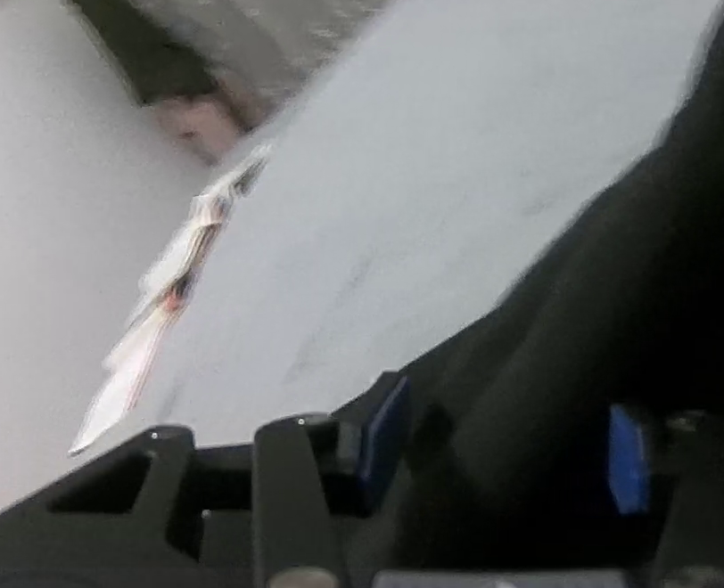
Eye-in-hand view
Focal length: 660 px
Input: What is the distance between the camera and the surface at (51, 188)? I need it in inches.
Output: approx. 77.9 in
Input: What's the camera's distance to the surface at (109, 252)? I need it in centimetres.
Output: approx. 202.9 cm
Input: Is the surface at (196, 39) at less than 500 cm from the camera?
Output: yes
